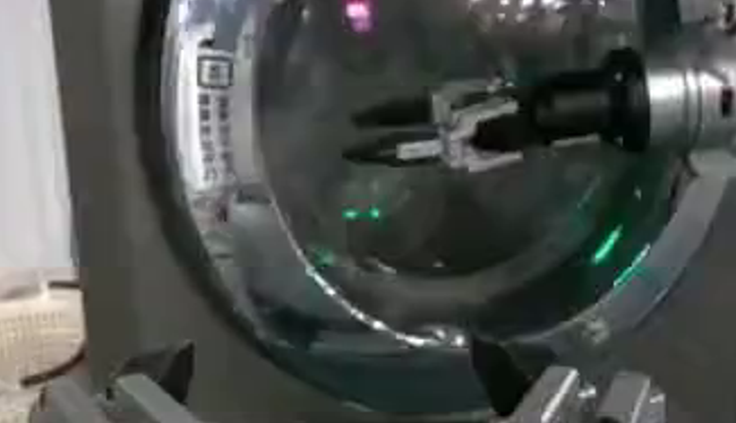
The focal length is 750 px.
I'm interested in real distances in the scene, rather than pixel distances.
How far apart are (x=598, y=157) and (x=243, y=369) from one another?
0.37 metres

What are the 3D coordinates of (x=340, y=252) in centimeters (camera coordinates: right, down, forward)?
(-2.4, 3.4, 63.2)

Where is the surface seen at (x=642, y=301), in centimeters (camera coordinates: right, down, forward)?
(24.5, 8.1, 70.3)

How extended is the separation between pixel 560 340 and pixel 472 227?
12.5cm

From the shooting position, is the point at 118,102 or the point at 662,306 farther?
the point at 662,306

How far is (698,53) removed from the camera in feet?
1.57

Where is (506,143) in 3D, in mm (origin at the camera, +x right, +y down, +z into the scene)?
(87, -44, 489)

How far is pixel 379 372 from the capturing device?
61.6 centimetres

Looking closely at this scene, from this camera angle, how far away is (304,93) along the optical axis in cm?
60.0

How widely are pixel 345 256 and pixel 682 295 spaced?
360mm

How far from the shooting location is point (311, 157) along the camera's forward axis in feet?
2.01

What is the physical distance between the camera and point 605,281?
2.281 ft

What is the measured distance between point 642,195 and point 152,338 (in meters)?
0.45

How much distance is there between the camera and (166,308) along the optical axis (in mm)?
591

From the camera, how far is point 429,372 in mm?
624

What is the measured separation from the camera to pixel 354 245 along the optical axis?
0.64m

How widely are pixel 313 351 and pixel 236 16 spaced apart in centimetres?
26.8

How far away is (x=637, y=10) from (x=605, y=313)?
0.27 metres

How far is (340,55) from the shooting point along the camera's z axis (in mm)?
605
